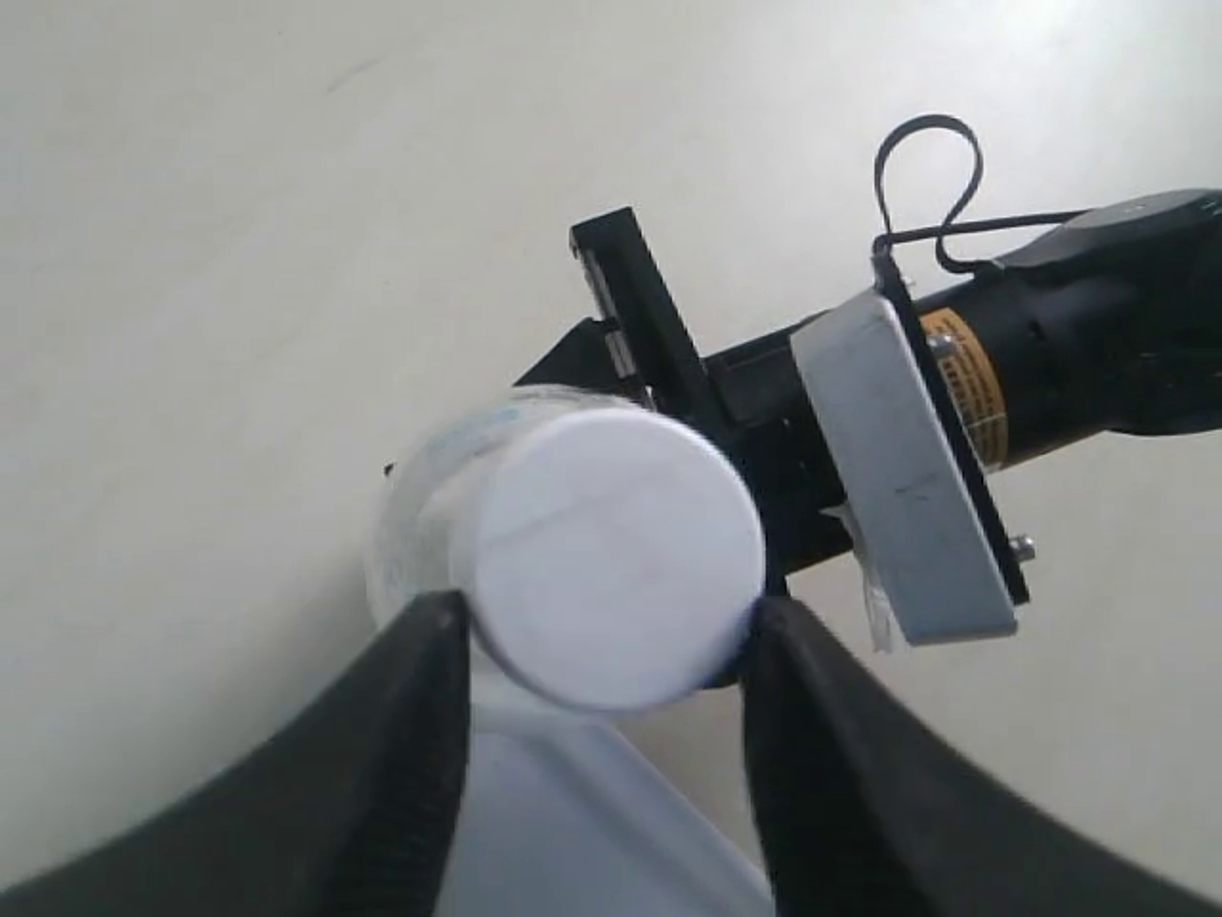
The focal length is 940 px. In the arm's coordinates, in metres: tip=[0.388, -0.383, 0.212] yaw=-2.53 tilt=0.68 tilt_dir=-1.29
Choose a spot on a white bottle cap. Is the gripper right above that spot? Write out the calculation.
White bottle cap: pixel (608, 549)
Spot straight below the gripper: (620, 667)
Gap right in the picture ≈ -0.004 m
Gap up in the picture ≈ 0.013 m
Picture right, in the arm's axes = (cos(yaw), sin(yaw)) = (cos(-2.53), sin(-2.53)) = (-0.819, -0.574)
Picture up, in the arm's axes = (-sin(yaw), cos(yaw)) = (0.574, -0.819)
Move = gap right * picture right + gap up * picture up = -0.004 * (-0.819, -0.574) + 0.013 * (0.574, -0.819) = (0.011, -0.008) m
New position = tip + move = (0.388, -0.383) + (0.011, -0.008) = (0.399, -0.391) m
Distance to move = sqrt(0.011^2 + (-0.008)^2) = 0.014 m
Lined up (within 0.02 m)? 0.014 < 0.02, so yes
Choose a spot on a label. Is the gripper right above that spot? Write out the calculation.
Label: pixel (969, 373)
Spot straight below the gripper: (620, 667)
Gap right in the picture ≈ 0.112 m
Gap up in the picture ≈ 0.074 m
Picture right, in the arm's axes = (cos(yaw), sin(yaw)) = (cos(-2.53), sin(-2.53)) = (-0.819, -0.574)
Picture up, in the arm's axes = (-sin(yaw), cos(yaw)) = (0.574, -0.819)
Move = gap right * picture right + gap up * picture up = 0.112 * (-0.819, -0.574) + 0.074 * (0.574, -0.819) = (-0.049, -0.125) m
New position = tip + move = (0.388, -0.383) + (-0.049, -0.125) = (0.339, -0.508) m
Distance to move = sqrt((-0.049)^2 + (-0.125)^2) = 0.134 m
Lined up (within 0.02 m)? 0.134 >= 0.02, so no
